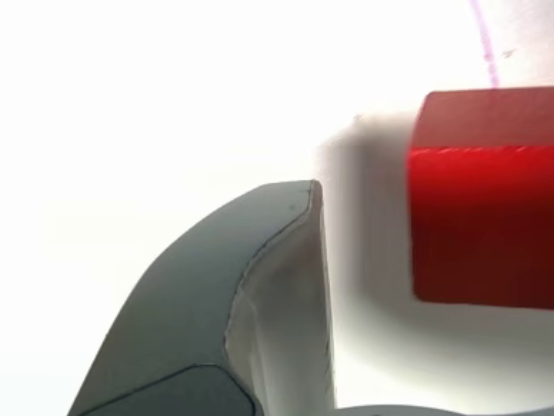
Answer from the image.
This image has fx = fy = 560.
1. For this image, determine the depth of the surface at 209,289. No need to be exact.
Approx. 3 inches.
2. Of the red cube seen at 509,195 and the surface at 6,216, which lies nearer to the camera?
The red cube seen at 509,195.
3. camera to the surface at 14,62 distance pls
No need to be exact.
Approx. 7 inches.
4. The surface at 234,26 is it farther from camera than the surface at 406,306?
Nope.
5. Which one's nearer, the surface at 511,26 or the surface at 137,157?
The surface at 511,26.
